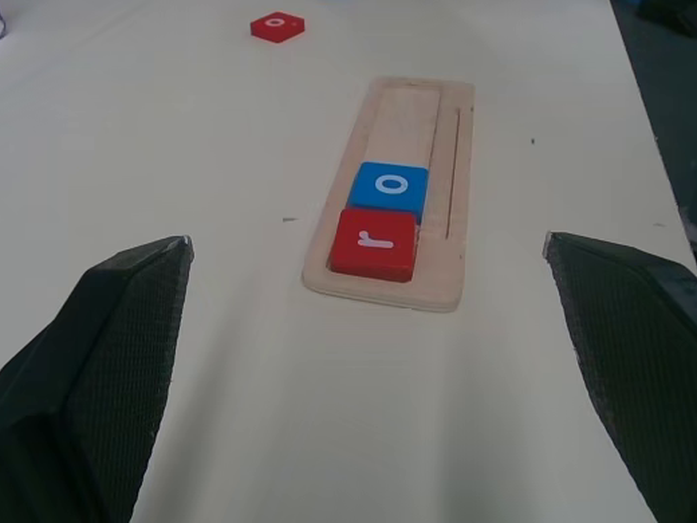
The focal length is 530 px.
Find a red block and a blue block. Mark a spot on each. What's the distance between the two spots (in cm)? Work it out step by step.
Red block: at (374, 240), depth ≈ 19.4 cm
Blue block: at (386, 187), depth ≈ 21.8 cm
Offset across the image ≈ 2.2 cm
Depth offset = 21.8 - 19.4 = 2.4 cm
Total distance = sqrt(offset across the image^2 + depth offset^2) = sqrt(2.2^2 + 2.4^2) = 3.3 cm
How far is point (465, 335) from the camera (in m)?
0.173
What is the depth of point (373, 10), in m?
0.404
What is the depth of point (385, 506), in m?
0.135
